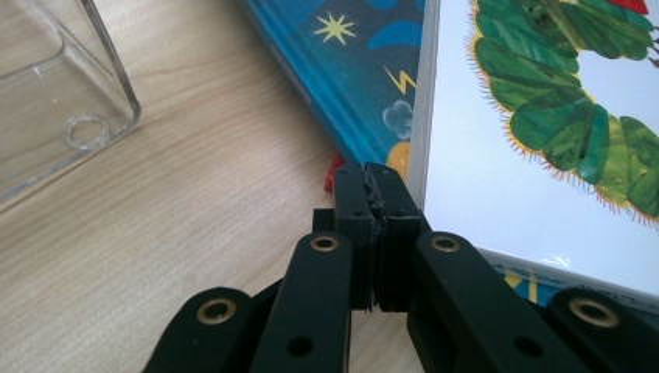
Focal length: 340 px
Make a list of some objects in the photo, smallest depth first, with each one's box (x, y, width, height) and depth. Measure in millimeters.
white caterpillar book: [407, 0, 252, 314], 113 mm
blue book: [239, 0, 185, 176], 130 mm
clear plastic container: [0, 0, 140, 211], 132 mm
small red object: [323, 152, 24, 41], 139 mm

